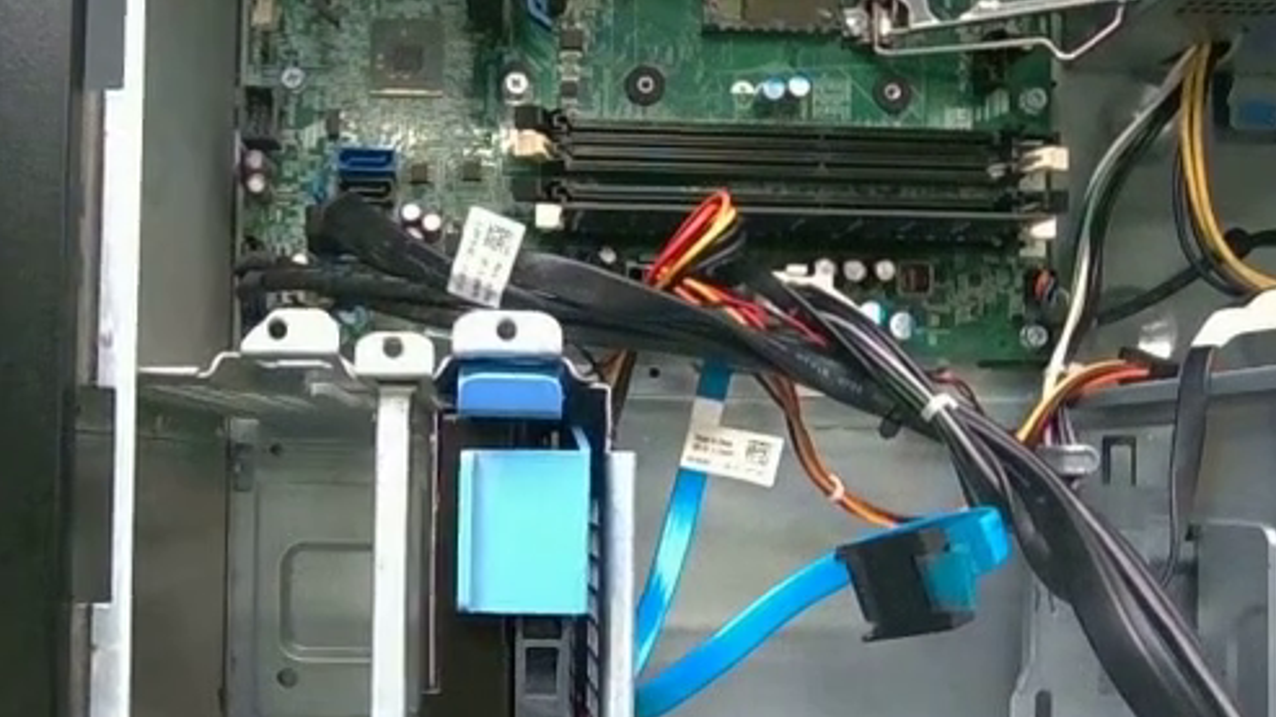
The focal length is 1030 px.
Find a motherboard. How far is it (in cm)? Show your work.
Pixel: (570, 22)
Edge pixels: (242, 86), (1052, 86)
Size in pixels = 1052 - 242 = 810 px
Physical size ≈ 24.3 cm
Depth = focal length · physical size / size in pixels = 1030 · 24.3 / 810 = 30.9 cm
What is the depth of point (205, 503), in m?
0.29
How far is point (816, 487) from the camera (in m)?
0.32
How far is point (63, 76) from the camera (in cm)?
14.7
